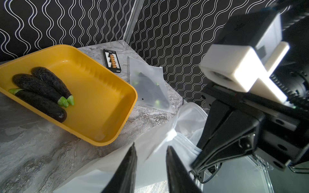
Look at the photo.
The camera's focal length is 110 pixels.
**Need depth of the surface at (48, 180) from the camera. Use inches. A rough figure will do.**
10 in from the camera.

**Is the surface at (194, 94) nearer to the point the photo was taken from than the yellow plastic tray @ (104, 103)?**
no

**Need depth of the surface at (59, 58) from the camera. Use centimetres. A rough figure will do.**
About 42 cm from the camera.

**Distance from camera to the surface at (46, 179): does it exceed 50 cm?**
no

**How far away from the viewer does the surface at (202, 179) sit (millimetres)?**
The surface at (202, 179) sits about 457 mm away.

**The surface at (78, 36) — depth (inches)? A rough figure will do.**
Roughly 21 in.

